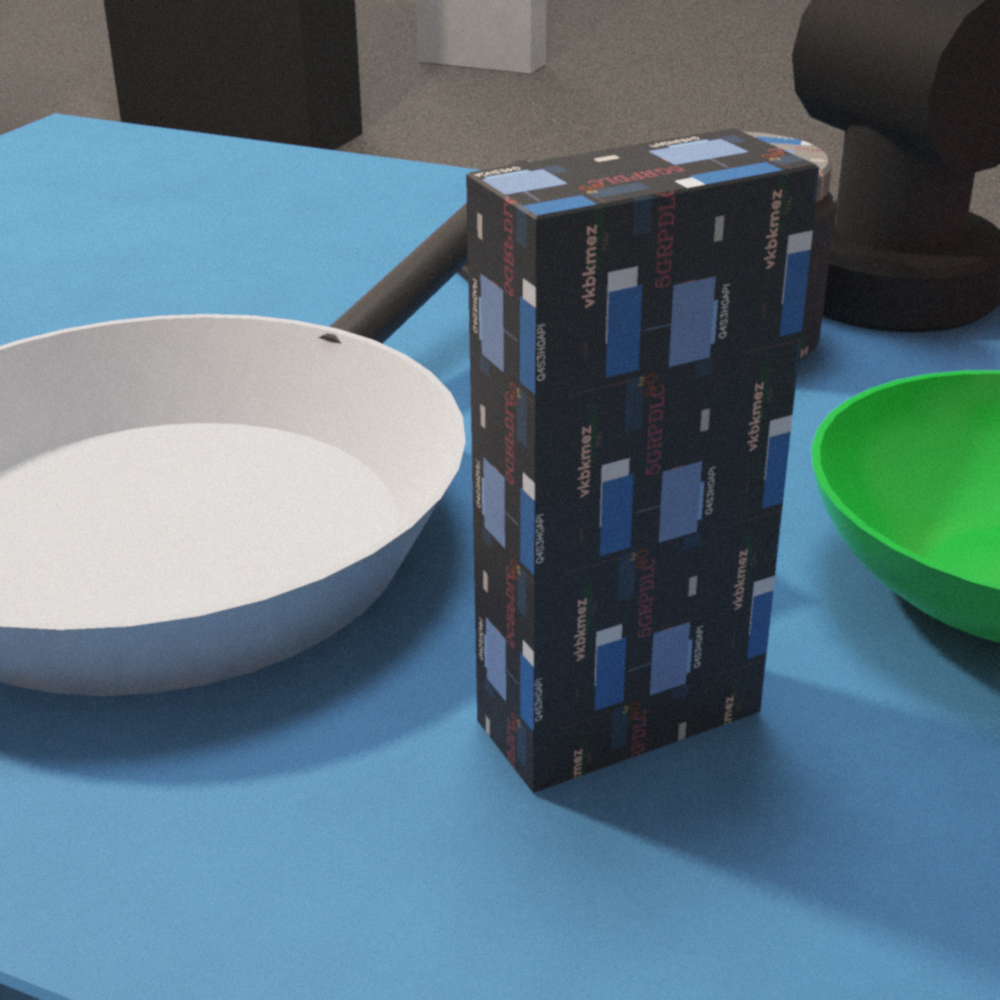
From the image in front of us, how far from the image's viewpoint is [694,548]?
1.393ft

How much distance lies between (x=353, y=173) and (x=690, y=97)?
280.9cm

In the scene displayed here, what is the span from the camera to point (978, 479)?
1.904 feet

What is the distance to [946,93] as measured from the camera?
66.7cm

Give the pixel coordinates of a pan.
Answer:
(214, 485)

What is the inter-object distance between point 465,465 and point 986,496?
214 mm

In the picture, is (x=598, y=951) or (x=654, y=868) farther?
(x=654, y=868)

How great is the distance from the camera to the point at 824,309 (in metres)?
0.744

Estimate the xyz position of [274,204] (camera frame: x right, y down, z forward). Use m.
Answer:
(-0.142, -0.186, 0.907)

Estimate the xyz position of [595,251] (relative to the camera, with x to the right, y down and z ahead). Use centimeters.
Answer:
(2.4, -6.2, 36.0)

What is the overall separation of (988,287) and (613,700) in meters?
0.399

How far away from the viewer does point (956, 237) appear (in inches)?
29.03

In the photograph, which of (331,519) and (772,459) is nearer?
(772,459)

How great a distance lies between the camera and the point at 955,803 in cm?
43.7

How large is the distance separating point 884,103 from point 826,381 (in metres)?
0.136

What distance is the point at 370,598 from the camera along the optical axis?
0.519m

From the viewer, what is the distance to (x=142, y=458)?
61.8cm

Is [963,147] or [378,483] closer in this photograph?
[378,483]
